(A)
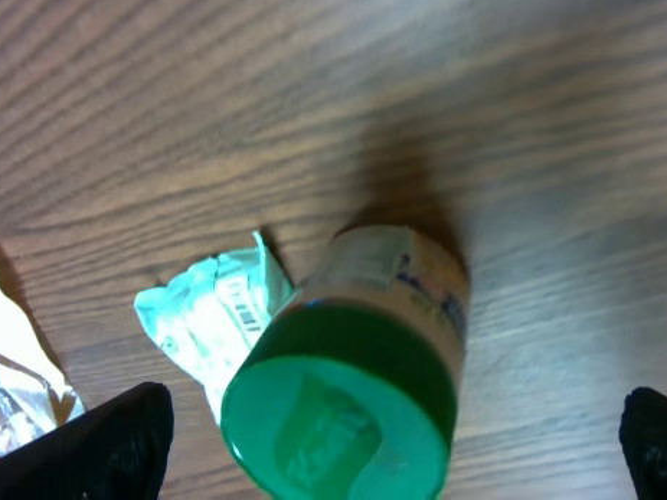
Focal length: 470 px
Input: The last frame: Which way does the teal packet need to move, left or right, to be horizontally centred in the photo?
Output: Right.
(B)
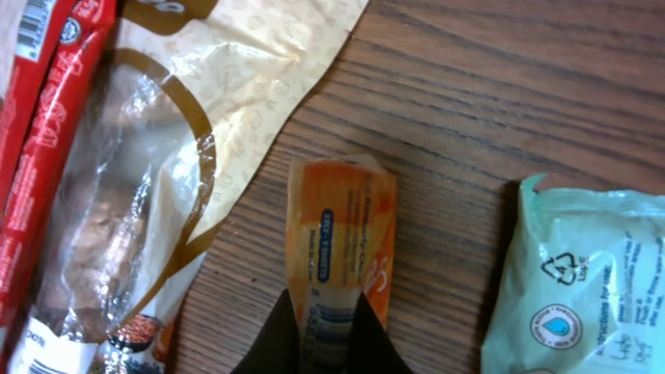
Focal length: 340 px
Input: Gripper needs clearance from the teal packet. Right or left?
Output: Left.
